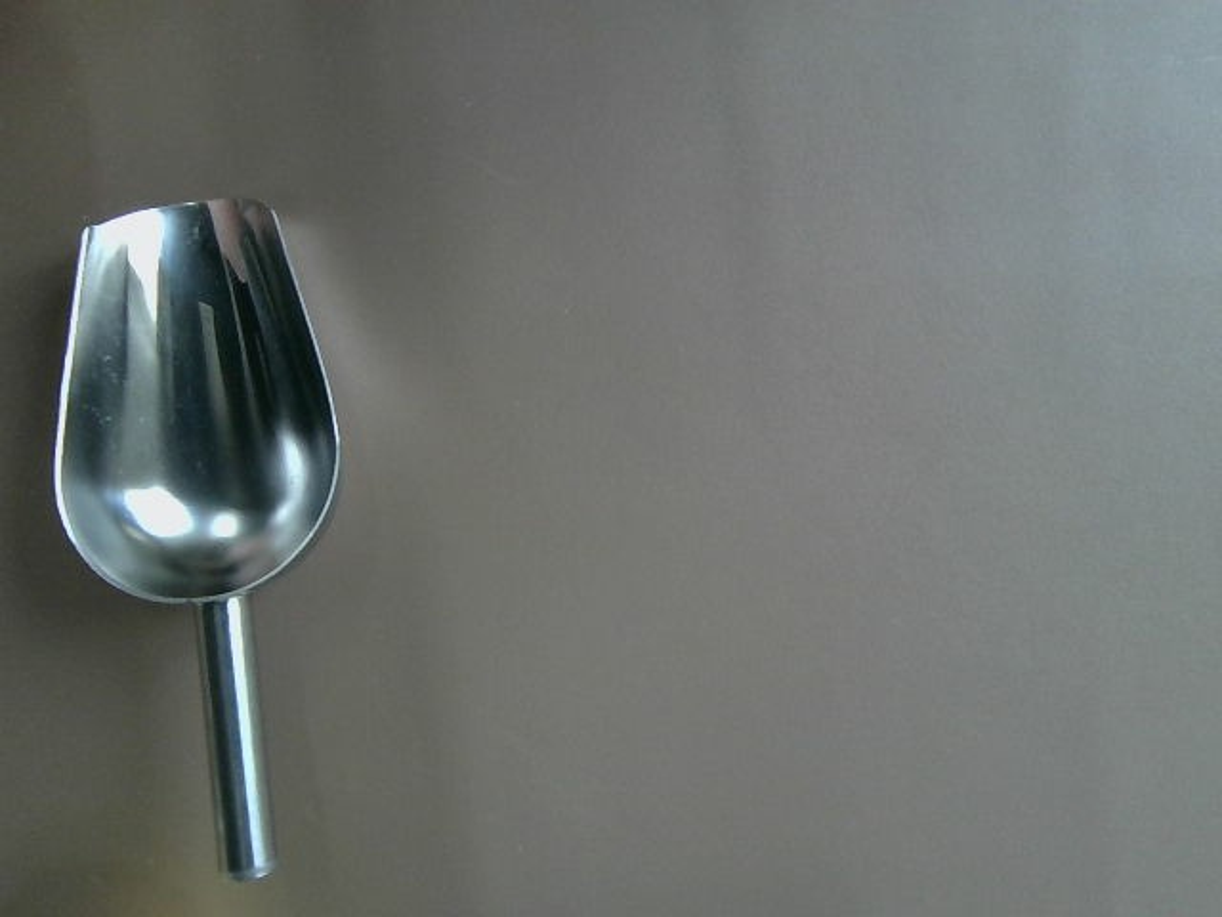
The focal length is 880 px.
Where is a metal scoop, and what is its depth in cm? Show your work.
Position in the image: (191, 442)
Opposite edges: (63, 524), (306, 546)
Size in pixels = sqrt((306 - 63)^2 + (546 - 524)^2) = 244 px
Physical size: about 8.1 cm
Distance = focal length * physical size / size in pixels = 880 * 8.1 / 244 = 29.2 cm
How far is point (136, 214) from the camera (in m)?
0.318
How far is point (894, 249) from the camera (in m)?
0.343
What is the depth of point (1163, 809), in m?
0.366
